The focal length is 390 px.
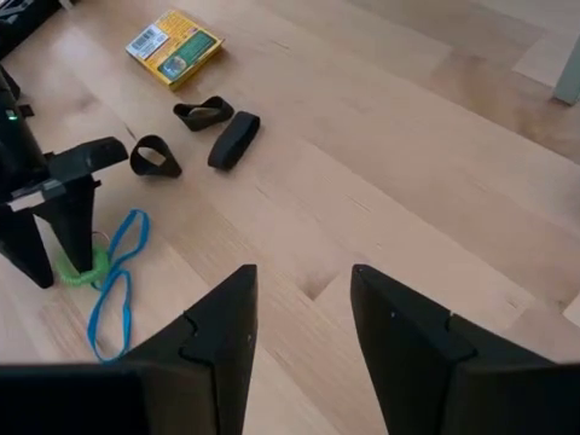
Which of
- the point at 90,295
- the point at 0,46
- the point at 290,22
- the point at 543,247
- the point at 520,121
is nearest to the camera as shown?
the point at 543,247

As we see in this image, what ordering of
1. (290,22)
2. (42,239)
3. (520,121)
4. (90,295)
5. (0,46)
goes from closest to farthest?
(520,121) < (90,295) < (42,239) < (290,22) < (0,46)

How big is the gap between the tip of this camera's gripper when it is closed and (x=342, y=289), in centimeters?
17.0

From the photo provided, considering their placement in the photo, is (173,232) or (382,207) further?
(173,232)

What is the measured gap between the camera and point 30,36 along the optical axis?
0.514 metres

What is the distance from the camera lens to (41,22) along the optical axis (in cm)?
52.0

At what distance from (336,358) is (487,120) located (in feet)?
0.674

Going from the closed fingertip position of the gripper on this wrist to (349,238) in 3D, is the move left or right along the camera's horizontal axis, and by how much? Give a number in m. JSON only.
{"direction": "right", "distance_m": 0.037}

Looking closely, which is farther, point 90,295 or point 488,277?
point 90,295

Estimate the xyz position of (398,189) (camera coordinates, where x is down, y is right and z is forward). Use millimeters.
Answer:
(-21, 79, 293)

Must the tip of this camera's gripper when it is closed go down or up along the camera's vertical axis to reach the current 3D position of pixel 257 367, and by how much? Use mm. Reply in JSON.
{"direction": "down", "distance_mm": 84}

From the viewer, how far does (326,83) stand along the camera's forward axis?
35.0 cm

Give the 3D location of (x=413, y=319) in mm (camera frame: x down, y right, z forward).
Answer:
(19, 23, 74)

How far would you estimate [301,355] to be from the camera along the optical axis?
263mm

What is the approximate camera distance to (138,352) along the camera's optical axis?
0.198ft

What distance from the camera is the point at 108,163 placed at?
28.3 cm

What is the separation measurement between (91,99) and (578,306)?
1.549 ft

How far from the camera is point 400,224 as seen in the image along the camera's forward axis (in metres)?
0.282

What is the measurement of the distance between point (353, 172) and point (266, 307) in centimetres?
12.3

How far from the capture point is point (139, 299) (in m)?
0.311

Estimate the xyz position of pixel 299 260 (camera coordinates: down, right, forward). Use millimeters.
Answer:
(32, 6, 291)

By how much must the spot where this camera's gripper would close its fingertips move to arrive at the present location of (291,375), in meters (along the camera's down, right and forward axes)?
(0.086, -0.005, 0.150)

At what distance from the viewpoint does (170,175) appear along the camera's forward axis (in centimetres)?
34.9

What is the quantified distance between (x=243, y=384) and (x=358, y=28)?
0.362 m

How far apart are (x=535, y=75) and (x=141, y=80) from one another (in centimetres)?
36.7

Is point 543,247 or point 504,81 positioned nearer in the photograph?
point 543,247

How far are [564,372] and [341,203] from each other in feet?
0.853
